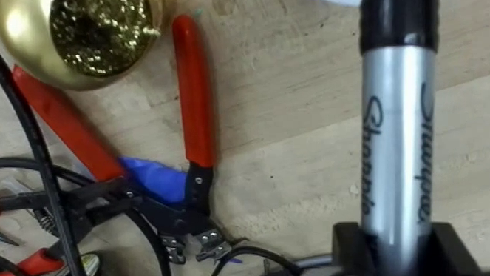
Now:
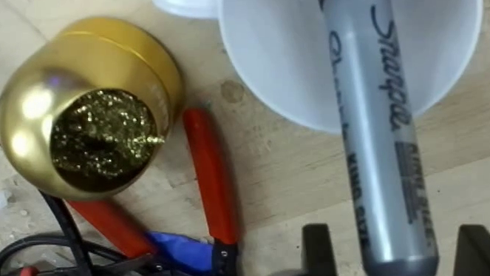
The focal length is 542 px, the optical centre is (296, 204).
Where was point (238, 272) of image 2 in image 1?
[210, 204]
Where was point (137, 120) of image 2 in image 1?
[135, 8]
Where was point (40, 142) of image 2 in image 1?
[37, 19]
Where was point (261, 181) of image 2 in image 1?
[243, 102]
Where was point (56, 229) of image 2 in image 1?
[22, 151]
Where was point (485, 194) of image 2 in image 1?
[454, 122]
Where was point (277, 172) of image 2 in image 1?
[259, 92]
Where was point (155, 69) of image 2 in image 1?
out of view
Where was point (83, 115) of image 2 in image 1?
out of view
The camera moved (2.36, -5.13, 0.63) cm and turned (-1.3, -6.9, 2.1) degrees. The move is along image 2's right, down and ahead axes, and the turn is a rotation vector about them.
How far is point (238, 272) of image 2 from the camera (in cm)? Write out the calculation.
Match in image 1: (210, 204)
Lens distortion: small
Corrected for the turn = (210, 204) rotated by (1.3, 6.9, -2.1) degrees = (276, 194)
Disparity in y = 194 − 272 = -78 px
Pixels from centre = 194 − 204 = -10 px
Depth = (focal length × move down − pixels from centre × move ahead) / disparity = (542 × (-5.13) − (-10) × 0.63) / (-78) = (-2780.46 − (-6.3)) / (-78) = -2774.16 / (-78) = 35.6 cm
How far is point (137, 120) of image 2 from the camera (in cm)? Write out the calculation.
Match in image 1: (135, 8)
Lens distortion: small
Corrected for the turn = (135, 8) rotated by (1.3, 6.9, -2.1) degrees = (196, 5)
Disparity in y = 5 − 120 = -115 px
Pixels from centre = 5 − 204 = -199 px
Depth = (focal length × move down − pixels from centre × move ahead) / disparity = (542 × (-5.13) − (-199) × 0.63) / (-115) = (-2780.46 − (-125.37)) / (-115) = -2655.09 / (-115) = 23.1 cm
